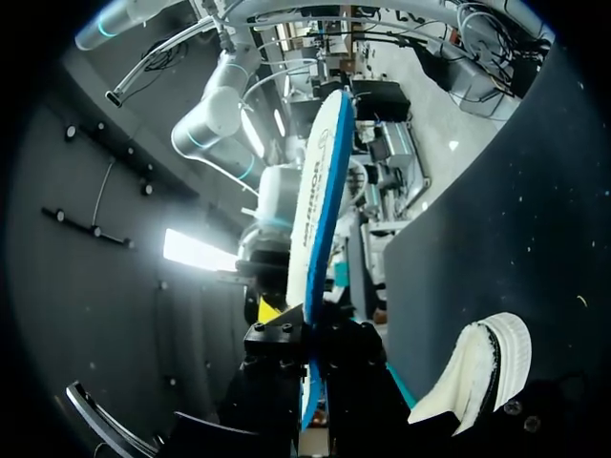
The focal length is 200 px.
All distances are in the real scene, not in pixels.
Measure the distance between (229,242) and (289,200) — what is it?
3682 mm

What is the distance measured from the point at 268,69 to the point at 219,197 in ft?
12.369

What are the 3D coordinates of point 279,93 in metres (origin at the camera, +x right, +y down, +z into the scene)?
(-0.937, -4.029, 4.667)

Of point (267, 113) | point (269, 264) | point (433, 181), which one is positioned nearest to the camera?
point (269, 264)

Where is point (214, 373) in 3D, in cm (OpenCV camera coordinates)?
(-183.2, 259.0, 279.0)

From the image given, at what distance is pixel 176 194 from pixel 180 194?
0.252 ft

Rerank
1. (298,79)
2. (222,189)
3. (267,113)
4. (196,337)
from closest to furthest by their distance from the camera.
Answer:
1. (196,337)
2. (222,189)
3. (298,79)
4. (267,113)

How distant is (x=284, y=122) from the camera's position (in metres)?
5.133

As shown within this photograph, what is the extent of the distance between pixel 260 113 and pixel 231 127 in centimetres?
492.2

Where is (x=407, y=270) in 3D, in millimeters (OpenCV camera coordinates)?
(218, 81, 423)

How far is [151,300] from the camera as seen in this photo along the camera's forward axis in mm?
1862

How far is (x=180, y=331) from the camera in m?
2.261

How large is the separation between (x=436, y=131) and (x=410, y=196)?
729 millimetres

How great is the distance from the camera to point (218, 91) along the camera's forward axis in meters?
0.356

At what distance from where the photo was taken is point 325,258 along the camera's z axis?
3.27 inches

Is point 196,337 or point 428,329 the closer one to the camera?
point 428,329

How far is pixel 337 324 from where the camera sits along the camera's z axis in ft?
0.282

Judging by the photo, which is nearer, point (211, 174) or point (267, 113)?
point (211, 174)

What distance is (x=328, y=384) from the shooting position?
0.187 ft

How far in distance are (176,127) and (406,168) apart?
194.8cm

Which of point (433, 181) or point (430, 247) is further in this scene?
point (433, 181)

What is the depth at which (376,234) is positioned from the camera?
129.6cm

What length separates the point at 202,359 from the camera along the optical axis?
2.543m
